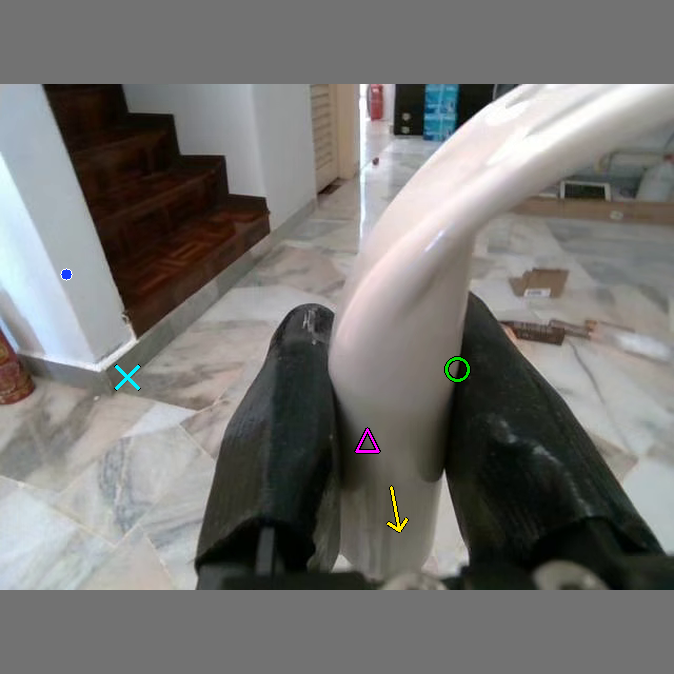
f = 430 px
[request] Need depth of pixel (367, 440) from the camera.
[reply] 6.8 centimetres.
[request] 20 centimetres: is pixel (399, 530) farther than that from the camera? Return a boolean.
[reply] False
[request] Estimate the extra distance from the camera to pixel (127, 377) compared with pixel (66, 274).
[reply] 20.9 centimetres.
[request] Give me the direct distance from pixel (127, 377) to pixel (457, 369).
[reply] 131.6 centimetres.
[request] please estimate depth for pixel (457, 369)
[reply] 6.3 centimetres.
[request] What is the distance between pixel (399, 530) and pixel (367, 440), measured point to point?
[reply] 3.1 centimetres.
